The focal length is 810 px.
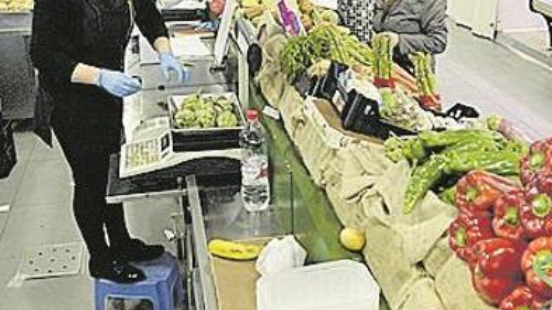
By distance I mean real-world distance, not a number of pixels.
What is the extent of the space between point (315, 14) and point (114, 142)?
1.36m

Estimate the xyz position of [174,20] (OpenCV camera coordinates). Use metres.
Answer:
(-0.80, -1.07, 6.57)

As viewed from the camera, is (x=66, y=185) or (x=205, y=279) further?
(x=66, y=185)

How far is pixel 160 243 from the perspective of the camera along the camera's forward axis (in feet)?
16.3

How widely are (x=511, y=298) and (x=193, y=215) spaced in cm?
186

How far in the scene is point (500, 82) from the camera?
28.5 ft

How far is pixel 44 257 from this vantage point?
4.89 m

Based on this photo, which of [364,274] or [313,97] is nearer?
[364,274]

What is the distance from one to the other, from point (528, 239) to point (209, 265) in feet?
4.90

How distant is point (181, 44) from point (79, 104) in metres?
1.62

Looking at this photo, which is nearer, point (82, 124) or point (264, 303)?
point (264, 303)

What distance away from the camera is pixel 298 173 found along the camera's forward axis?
310 centimetres

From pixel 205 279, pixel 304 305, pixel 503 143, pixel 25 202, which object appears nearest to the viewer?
pixel 304 305

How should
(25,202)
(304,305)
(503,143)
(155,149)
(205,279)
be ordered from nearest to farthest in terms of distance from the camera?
(304,305) → (503,143) → (205,279) → (155,149) → (25,202)

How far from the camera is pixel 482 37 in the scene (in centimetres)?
1089

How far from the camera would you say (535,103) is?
7.87 meters

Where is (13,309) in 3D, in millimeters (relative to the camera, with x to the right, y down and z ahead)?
(-1396, 823, 4319)

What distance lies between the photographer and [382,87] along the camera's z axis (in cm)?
327

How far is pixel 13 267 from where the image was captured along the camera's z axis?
15.7ft

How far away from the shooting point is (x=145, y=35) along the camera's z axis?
4393mm

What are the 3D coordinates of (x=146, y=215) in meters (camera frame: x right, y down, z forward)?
(-0.86, 0.40, 5.40)

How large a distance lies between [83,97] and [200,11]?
10.1 feet

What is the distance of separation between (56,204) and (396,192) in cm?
393
